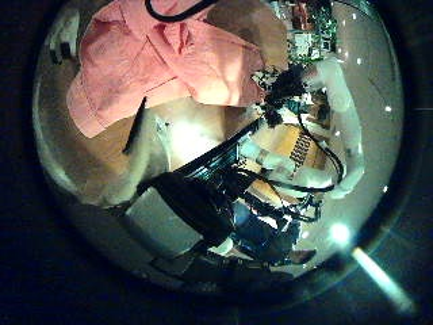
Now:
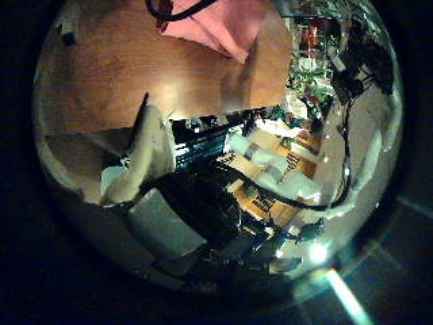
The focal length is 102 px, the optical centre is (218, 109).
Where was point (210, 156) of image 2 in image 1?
[226, 165]
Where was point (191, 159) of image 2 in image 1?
[210, 174]
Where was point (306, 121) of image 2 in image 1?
[312, 107]
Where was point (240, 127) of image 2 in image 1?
[248, 135]
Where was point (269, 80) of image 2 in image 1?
hidden
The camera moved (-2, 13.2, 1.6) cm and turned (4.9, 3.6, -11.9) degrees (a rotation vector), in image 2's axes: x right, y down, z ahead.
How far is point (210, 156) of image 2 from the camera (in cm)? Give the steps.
Match in image 1: (226, 165)
Lens distortion: too large to triangulate
Depth ≈ 50.2 cm
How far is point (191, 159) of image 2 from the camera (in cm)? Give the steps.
Match in image 1: (210, 174)
Lens distortion: too large to triangulate
Depth ≈ 42.3 cm
